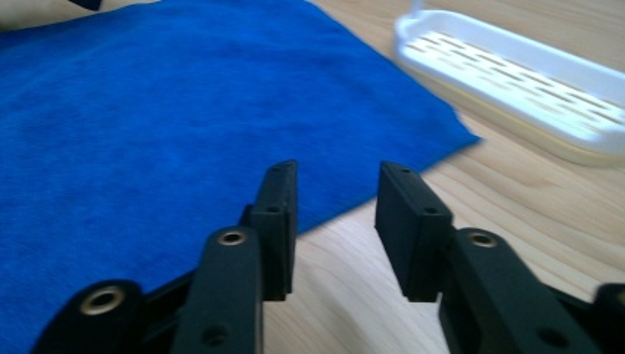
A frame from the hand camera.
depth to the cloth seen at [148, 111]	206 millimetres.
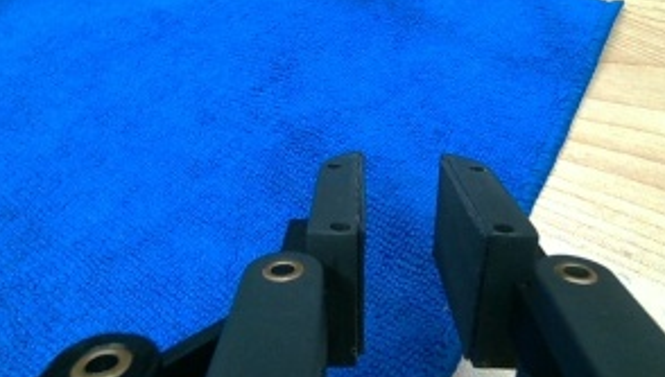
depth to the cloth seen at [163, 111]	181 millimetres.
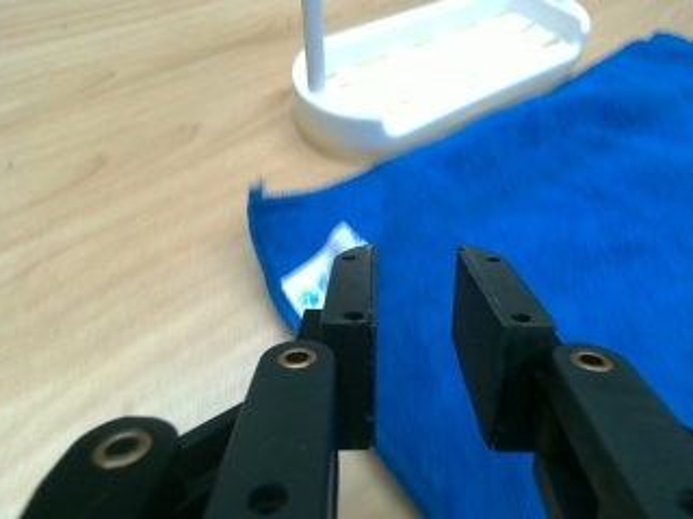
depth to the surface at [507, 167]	202 millimetres.
